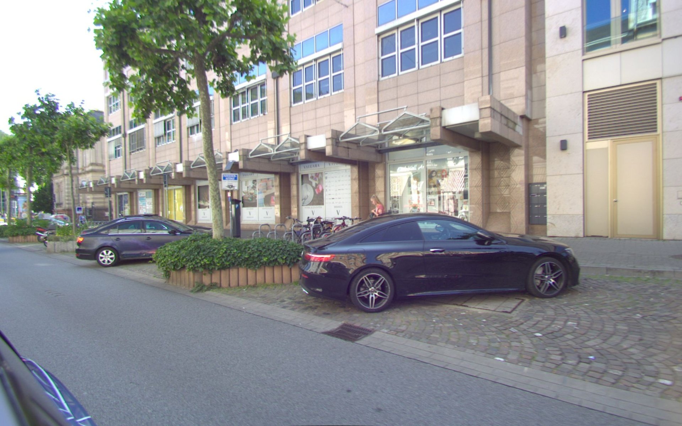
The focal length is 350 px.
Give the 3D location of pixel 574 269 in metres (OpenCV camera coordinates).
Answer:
(3.78, 0.89, 5.60)

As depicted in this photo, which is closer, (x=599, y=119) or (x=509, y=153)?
(x=599, y=119)

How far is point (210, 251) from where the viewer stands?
748cm

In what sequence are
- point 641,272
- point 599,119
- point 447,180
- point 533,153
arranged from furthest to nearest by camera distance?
point 447,180 → point 533,153 → point 599,119 → point 641,272

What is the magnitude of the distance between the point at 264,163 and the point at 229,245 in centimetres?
930

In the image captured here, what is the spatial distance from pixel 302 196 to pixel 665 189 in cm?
1391

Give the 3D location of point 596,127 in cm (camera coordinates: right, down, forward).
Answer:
(764, -241, 1038)

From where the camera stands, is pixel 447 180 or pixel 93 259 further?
pixel 447 180

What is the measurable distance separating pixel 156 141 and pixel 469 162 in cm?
2544

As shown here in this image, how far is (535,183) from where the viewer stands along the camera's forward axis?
11574mm

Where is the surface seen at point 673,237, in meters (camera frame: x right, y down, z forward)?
(8.80, 0.64, 9.23)

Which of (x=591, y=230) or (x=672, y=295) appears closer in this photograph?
(x=672, y=295)

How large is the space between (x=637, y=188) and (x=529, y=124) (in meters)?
3.51

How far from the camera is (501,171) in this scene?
41.5ft

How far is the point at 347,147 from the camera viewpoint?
1319 centimetres

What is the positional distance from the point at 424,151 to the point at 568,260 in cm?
884

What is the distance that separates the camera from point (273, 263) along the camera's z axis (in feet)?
24.5

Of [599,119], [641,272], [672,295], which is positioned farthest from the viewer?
[599,119]

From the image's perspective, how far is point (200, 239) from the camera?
31.1ft

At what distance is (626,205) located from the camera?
9972 millimetres

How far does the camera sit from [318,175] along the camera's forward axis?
700 inches

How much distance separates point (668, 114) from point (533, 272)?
24.2 feet

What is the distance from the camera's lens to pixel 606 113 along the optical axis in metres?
10.2
